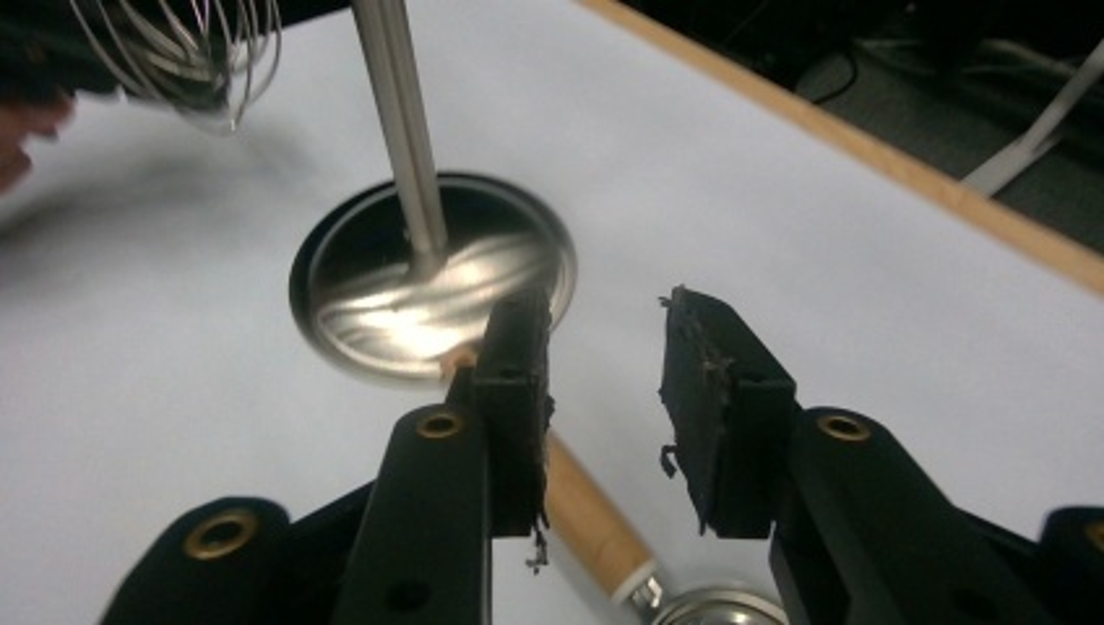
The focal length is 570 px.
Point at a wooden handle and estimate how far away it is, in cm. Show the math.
Position in the image: (602, 540)
Endpoints: (560, 538), (608, 498)
Span in the image = sqrt((608 - 560)^2 + (538 - 498)^2) = 62 px
Real span ≈ 2.2 cm
Depth = focal length * real span / span in the image = 570 * 2.2 / 62 = 20.2 cm
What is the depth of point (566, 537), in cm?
20.3
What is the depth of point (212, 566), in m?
0.05
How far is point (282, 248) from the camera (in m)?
0.31
